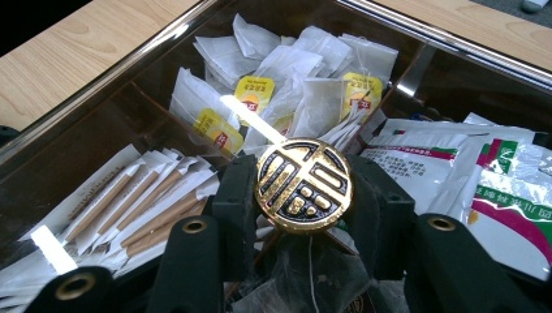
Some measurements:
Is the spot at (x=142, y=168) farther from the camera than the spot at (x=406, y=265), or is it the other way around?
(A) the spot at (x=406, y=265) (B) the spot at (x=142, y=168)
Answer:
B
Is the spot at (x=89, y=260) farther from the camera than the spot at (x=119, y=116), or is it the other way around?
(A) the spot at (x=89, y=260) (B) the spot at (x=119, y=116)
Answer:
B
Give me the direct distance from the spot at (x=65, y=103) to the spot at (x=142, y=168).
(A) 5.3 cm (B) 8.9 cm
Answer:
A
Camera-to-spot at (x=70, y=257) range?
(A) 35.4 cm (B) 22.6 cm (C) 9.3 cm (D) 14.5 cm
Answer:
D
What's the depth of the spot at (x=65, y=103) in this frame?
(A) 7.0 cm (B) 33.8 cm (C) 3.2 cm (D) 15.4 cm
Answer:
D
